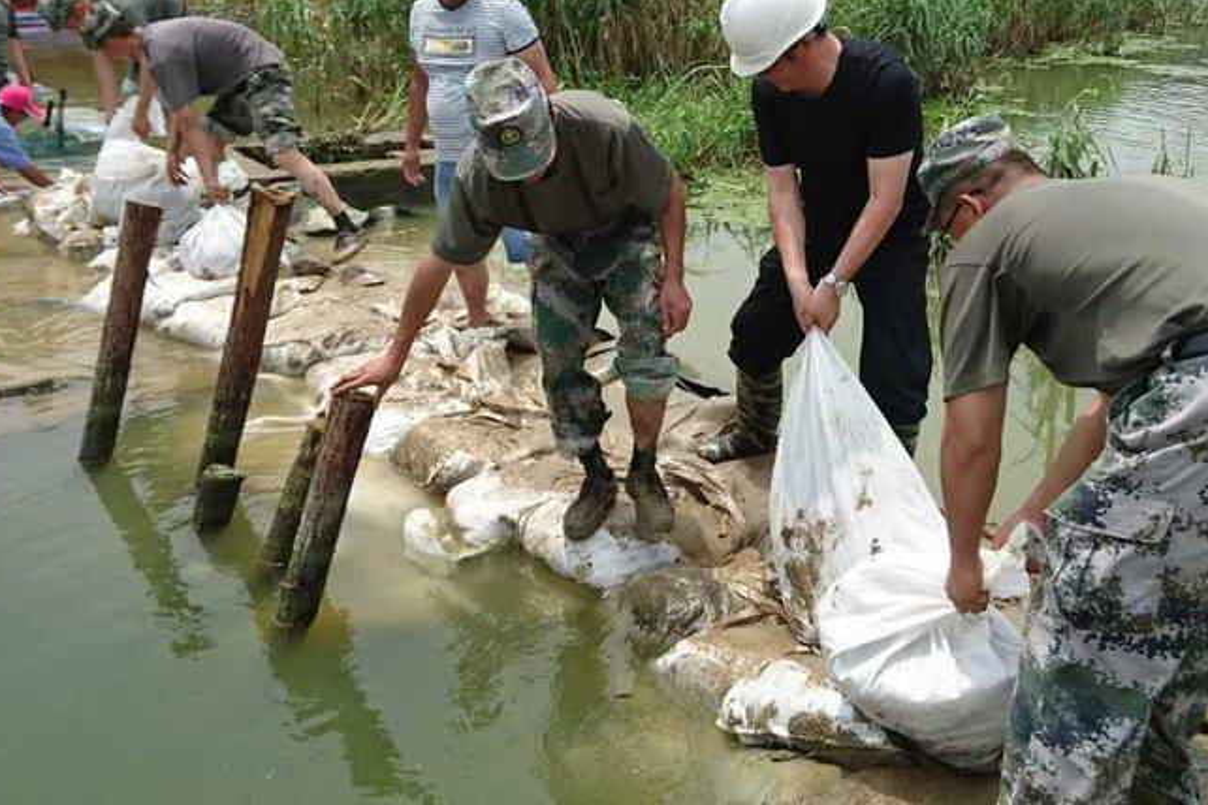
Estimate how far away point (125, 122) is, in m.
5.930
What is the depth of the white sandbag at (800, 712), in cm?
238.9
